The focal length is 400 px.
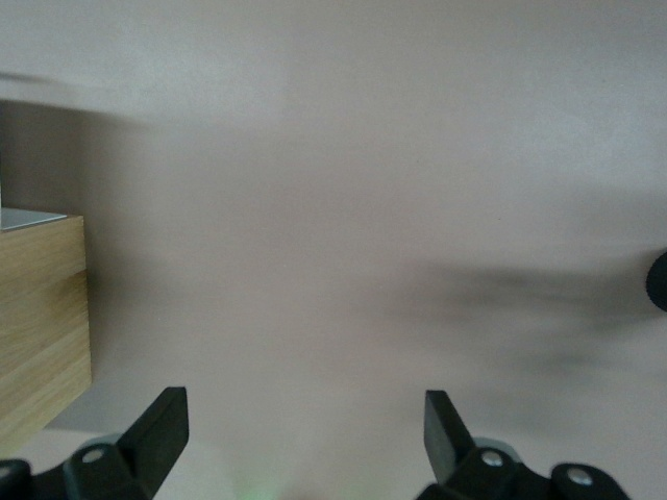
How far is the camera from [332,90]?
18.98 inches

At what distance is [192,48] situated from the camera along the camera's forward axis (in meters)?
0.478

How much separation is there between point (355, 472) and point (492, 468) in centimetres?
57.6

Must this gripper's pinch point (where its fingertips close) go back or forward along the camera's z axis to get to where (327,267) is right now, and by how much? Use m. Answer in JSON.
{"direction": "forward", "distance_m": 0.369}

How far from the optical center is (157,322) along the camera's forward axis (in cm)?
56.3

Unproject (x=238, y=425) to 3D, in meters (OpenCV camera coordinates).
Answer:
(-0.145, 0.258, 0.596)

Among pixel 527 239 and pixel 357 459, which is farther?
pixel 357 459

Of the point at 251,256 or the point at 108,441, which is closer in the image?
the point at 108,441

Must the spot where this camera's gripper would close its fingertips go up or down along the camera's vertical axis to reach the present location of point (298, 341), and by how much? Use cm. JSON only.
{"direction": "down", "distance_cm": 6.4}

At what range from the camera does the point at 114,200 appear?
1.723 feet

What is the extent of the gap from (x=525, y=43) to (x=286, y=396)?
1.802 feet

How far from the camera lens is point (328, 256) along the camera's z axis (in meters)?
0.530

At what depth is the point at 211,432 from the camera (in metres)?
0.601

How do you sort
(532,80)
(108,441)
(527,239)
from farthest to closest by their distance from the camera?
(527,239)
(532,80)
(108,441)

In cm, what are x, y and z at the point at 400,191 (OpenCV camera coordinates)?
(8.1, -7.6, 50.6)

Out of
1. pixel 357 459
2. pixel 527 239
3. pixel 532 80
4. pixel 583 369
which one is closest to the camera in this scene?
pixel 532 80

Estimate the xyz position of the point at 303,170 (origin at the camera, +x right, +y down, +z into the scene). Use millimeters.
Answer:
(-40, -102, 505)

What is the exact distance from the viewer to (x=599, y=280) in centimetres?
52.1

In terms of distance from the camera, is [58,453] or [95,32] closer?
[95,32]

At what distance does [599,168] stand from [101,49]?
623 millimetres

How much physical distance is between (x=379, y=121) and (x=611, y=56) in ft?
0.902

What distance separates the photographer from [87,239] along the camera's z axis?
0.539m

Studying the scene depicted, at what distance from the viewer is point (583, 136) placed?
1.582ft

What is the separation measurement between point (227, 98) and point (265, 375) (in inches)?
14.75

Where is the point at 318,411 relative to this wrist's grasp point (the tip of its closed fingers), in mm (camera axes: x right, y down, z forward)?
(-15, 173, 420)

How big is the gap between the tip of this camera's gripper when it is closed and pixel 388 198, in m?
0.376

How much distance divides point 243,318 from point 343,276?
151mm
